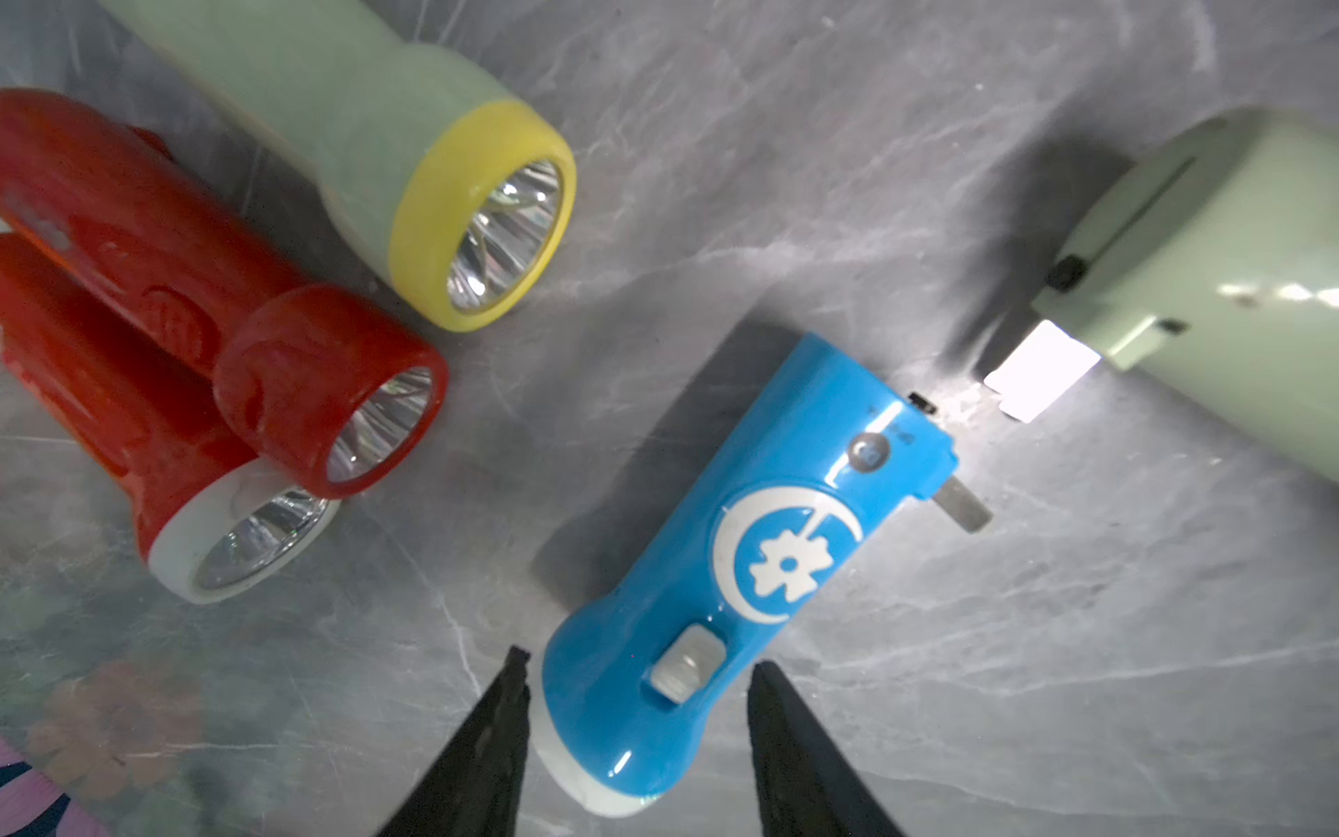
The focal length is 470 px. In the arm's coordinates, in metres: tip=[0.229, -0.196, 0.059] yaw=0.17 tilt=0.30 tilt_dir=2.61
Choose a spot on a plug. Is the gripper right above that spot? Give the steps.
Plug: at (964, 507)
Spot straight below the gripper: (658, 652)
Error right in the picture ~ 0.071 m
Error up in the picture ~ 0.022 m
Picture right, in the arm's axes = (cos(yaw), sin(yaw)) = (cos(0.17), sin(0.17)) = (0.986, 0.169)
Picture up, in the arm's axes = (-sin(yaw), cos(yaw)) = (-0.169, 0.986)
Move = error right * picture right + error up * picture up = 0.071 * (0.986, 0.169) + 0.022 * (-0.169, 0.986) = (0.066, 0.034) m
Target = tip + move = (0.229, -0.196) + (0.066, 0.034) = (0.295, -0.162) m
Length of the move = sqrt(0.066**2 + 0.034**2) = 0.074 m
Lined up (within 0.02 m)? 0.074 >= 0.02, so no
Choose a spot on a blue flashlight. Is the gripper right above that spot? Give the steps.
Blue flashlight: at (761, 521)
Spot straight below the gripper: (658, 652)
Error right in the picture ~ 0.021 m
Error up in the picture ~ 0.030 m
Picture right, in the arm's axes = (cos(yaw), sin(yaw)) = (cos(0.17), sin(0.17)) = (0.986, 0.169)
Picture up, in the arm's axes = (-sin(yaw), cos(yaw)) = (-0.169, 0.986)
Move = error right * picture right + error up * picture up = 0.021 * (0.986, 0.169) + 0.030 * (-0.169, 0.986) = (0.016, 0.033) m
Target = tip + move = (0.229, -0.196) + (0.016, 0.033) = (0.245, -0.163) m
Length of the move = sqrt(0.016**2 + 0.033**2) = 0.037 m
Lined up (within 0.02 m)? 0.037 >= 0.02, so no
